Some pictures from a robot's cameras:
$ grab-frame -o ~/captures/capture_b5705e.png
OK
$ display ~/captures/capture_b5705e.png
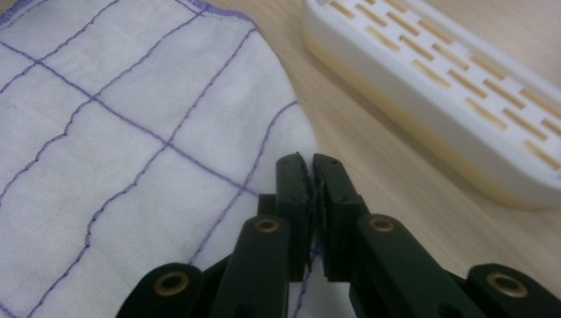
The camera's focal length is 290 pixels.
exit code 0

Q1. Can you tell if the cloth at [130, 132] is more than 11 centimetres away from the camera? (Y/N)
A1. Y

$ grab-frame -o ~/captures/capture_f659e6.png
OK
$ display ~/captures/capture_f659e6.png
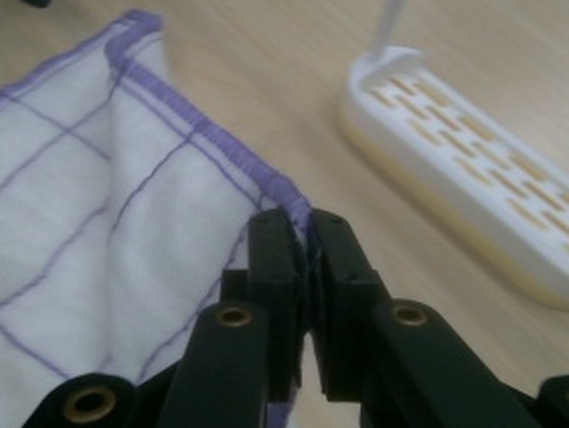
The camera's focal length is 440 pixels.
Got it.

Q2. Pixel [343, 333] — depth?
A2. approximately 7.6 centimetres

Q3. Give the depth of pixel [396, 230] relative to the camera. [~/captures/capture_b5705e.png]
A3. approximately 6.8 centimetres

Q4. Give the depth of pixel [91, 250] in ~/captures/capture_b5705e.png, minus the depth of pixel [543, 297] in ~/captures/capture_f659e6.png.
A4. -8.6 centimetres

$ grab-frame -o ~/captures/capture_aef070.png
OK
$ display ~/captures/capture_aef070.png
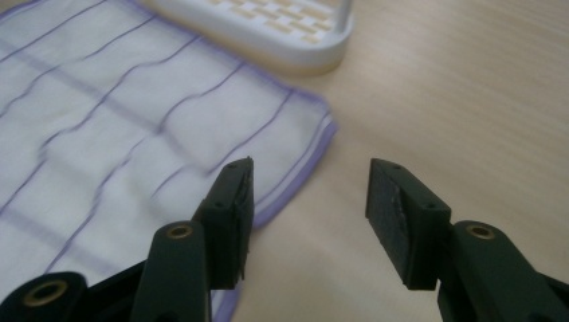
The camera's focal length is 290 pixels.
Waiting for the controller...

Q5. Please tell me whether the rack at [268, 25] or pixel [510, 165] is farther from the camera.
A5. the rack at [268, 25]

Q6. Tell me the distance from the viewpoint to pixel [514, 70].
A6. approximately 22.6 centimetres

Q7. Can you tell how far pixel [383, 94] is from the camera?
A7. approximately 20.8 centimetres

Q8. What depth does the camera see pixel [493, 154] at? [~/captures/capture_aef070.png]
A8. approximately 18.9 centimetres

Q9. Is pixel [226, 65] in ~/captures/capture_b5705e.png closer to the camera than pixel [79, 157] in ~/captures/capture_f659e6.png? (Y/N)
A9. Y

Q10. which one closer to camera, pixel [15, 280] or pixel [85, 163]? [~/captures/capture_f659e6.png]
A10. pixel [15, 280]

